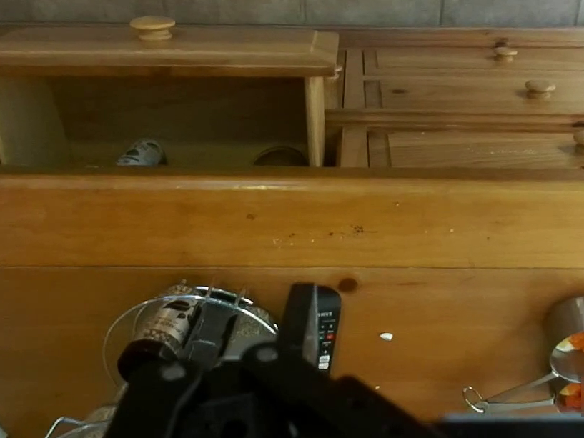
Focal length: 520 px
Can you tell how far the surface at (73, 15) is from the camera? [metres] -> 1.268 metres.
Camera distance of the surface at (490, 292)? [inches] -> 19.2 inches.
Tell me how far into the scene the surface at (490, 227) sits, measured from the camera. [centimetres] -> 45.2 centimetres.
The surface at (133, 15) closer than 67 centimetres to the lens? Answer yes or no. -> No.
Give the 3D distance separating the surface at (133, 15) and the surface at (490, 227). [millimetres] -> 1064 millimetres.
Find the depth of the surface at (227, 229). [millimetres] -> 481 millimetres.
